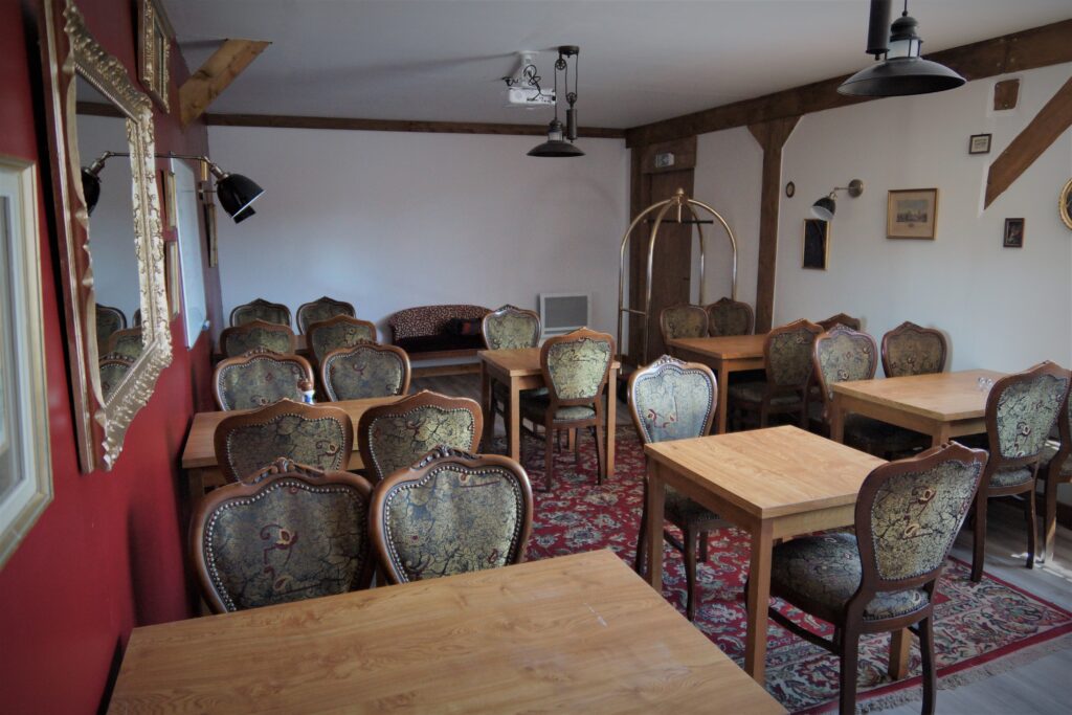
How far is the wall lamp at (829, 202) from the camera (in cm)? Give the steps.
Opposite edges: (814, 217), (861, 180)
Real span: about 41.3 cm
Span in pixels = sqrt((861 - 814)^2 + (217 - 180)^2) = 60 px
Focal length: about 720 px
Depth = focal length * real span / span in pixels = 720 * 41.3 / 60 = 495.6 cm
